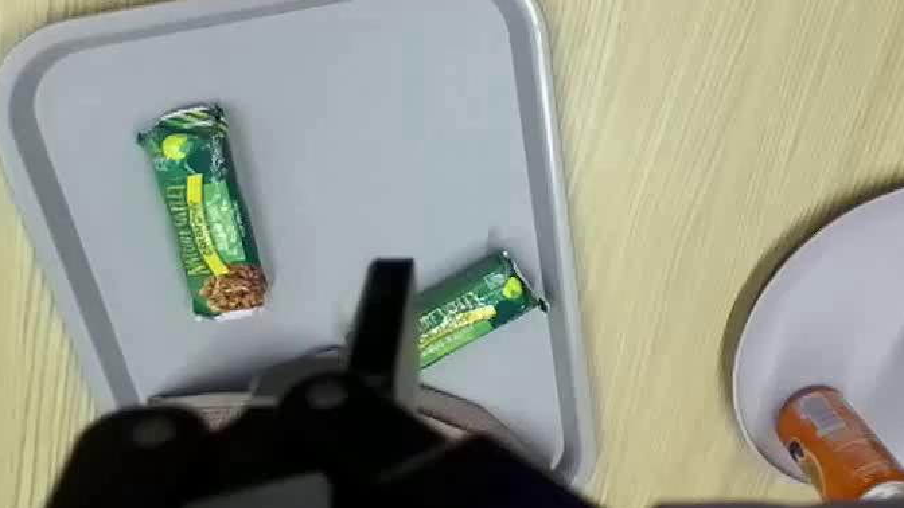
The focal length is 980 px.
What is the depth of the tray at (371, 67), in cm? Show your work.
Real size ≈ 30.4 cm
Edge pixels: (47, 278), (566, 211)
Size in pixels = sqrt((566 - 47)^2 + (278 - 211)^2) = 523 px
Distance from the camera = focal length * real size / size in pixels = 980 * 30.4 / 523 = 57.0 cm
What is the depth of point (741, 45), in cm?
60.3
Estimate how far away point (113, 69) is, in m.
0.531
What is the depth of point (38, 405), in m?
0.609
